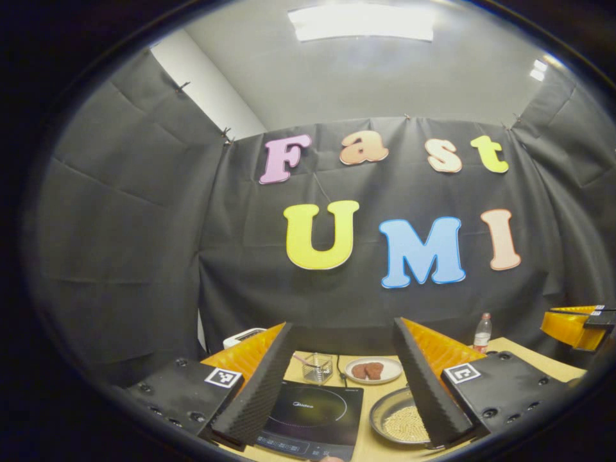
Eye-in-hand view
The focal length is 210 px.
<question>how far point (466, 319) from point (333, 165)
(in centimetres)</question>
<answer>~111.1 cm</answer>
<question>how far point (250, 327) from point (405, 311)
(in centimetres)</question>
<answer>~74.5 cm</answer>
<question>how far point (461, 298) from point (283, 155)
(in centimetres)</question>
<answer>~131.6 cm</answer>
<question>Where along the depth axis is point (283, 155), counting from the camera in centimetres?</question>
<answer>121.9 cm, roughly.</answer>
